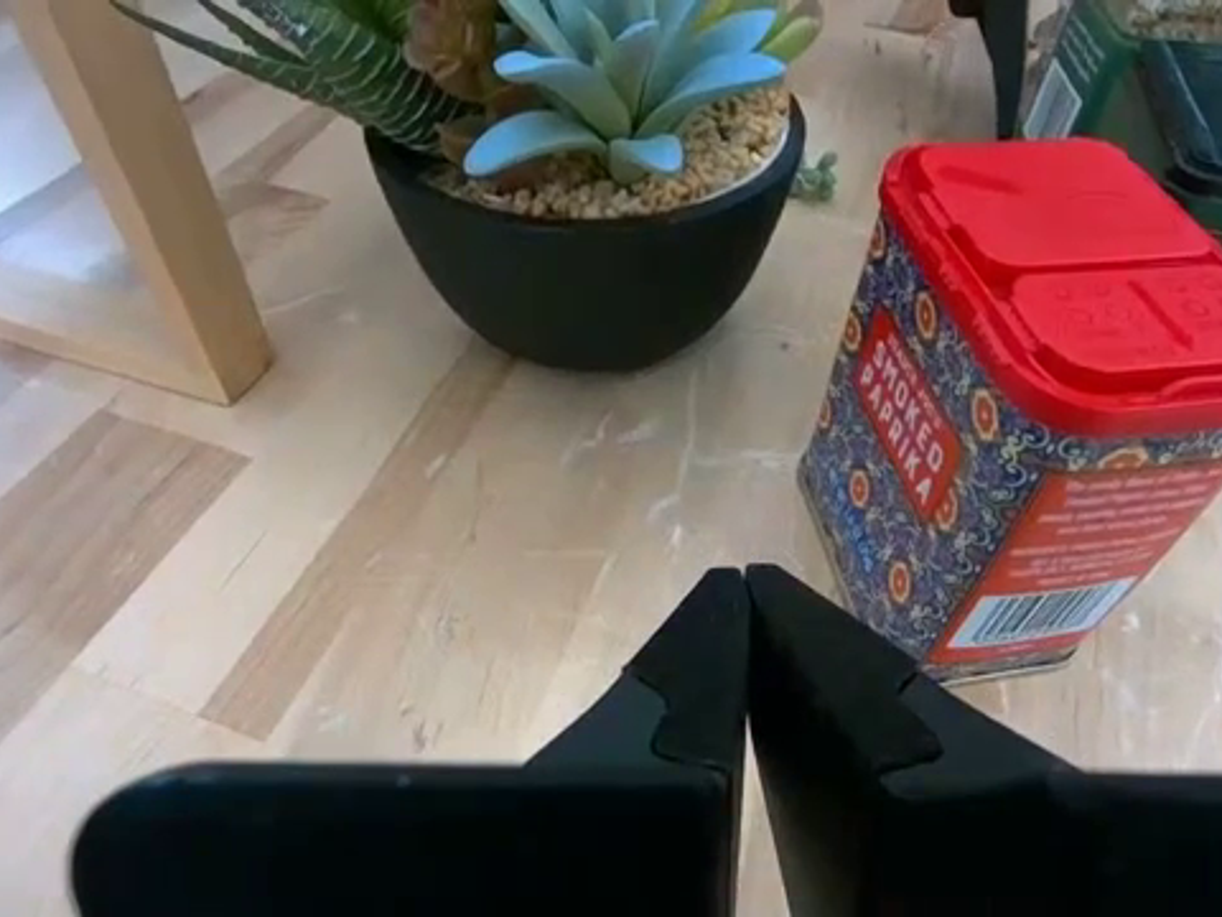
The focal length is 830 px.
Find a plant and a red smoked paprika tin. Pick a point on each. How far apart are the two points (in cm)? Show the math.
Plant: at (625, 67), depth ≈ 13.7 cm
Red smoked paprika tin: at (1073, 370), depth ≈ 10.5 cm
Gap across the image ≈ 8.0 cm
Depth gap = 13.7 − 10.5 = 3.2 cm
Total distance = √(gap across the image² + depth gap²) = √(8.0² + 3.2²) = 8.6 cm
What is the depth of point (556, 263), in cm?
16.7
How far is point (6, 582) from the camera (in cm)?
16.7
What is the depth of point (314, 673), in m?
0.158
